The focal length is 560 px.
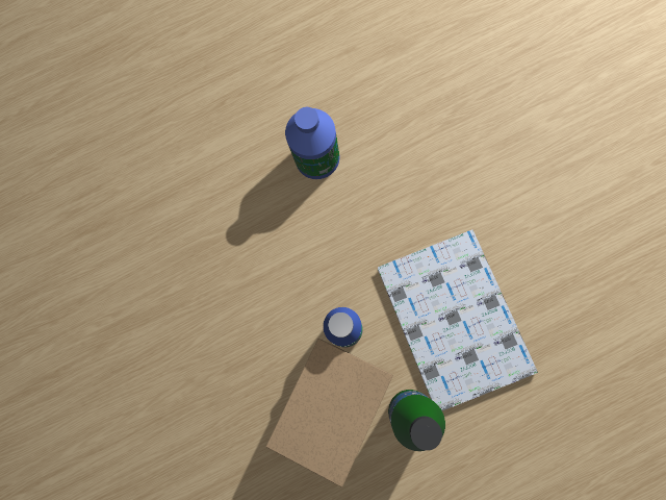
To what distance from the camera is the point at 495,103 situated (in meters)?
0.837

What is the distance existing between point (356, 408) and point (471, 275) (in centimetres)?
24.5

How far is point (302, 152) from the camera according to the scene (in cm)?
73.5

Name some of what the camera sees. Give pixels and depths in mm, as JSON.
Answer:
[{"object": "book", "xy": [456, 321], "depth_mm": 765}, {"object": "box", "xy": [330, 411], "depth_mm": 700}, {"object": "bottle", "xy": [342, 327], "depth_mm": 676}]

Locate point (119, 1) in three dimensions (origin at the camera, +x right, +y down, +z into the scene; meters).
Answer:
(-0.352, -0.409, 0.916)

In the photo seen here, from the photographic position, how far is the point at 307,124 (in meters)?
0.699

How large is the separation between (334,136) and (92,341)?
457 millimetres

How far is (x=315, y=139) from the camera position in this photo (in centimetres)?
72.1

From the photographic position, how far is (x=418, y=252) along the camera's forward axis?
78.7cm

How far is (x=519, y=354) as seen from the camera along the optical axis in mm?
751

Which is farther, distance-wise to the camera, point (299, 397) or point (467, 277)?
point (467, 277)

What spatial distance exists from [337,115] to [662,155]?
47.6 cm

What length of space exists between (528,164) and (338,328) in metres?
0.382

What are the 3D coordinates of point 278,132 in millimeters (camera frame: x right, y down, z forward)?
(-84, -179, 852)

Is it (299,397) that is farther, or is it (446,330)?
(446,330)

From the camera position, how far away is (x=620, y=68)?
0.834 metres

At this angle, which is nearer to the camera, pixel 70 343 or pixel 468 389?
pixel 468 389

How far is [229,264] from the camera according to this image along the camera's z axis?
81.8 cm
